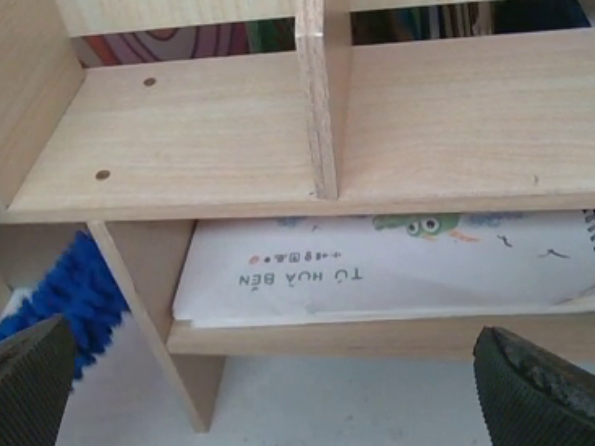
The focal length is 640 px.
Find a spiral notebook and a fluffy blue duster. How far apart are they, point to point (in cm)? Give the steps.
Spiral notebook: pixel (385, 266), depth ≈ 42.7 cm
Fluffy blue duster: pixel (78, 291), depth ≈ 41.2 cm
Offset in the image plane ≈ 20.0 cm
Depth offset = 42.7 - 41.2 = 1.5 cm
Distance = √(offset in the image plane² + depth offset²) = √(20.0² + 1.5²) = 20.1 cm
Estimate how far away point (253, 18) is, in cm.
39.8
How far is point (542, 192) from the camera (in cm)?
29.7
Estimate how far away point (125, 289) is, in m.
0.393
